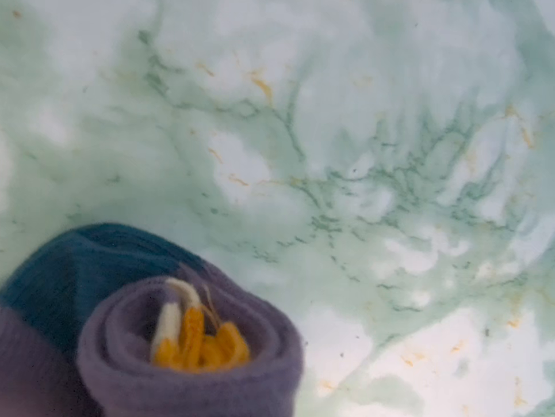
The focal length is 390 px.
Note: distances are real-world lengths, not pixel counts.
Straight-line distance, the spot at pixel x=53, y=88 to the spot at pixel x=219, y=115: 4.5 cm.
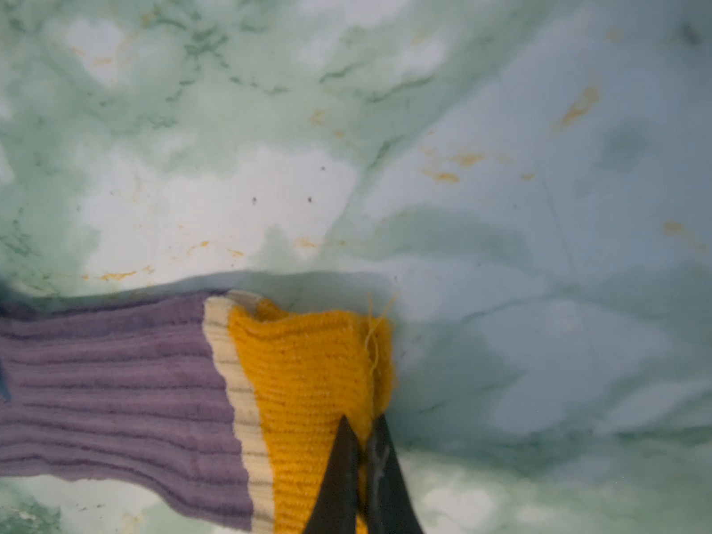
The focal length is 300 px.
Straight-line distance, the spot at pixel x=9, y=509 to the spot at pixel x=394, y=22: 33.2 cm.
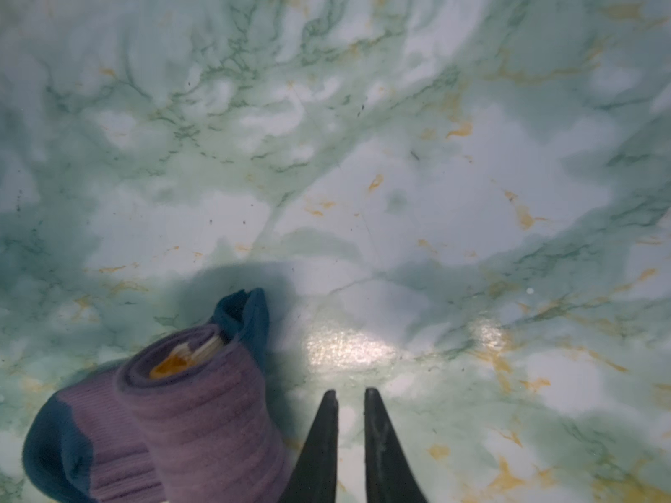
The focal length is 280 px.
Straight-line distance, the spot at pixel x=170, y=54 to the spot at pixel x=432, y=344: 17.3 cm.
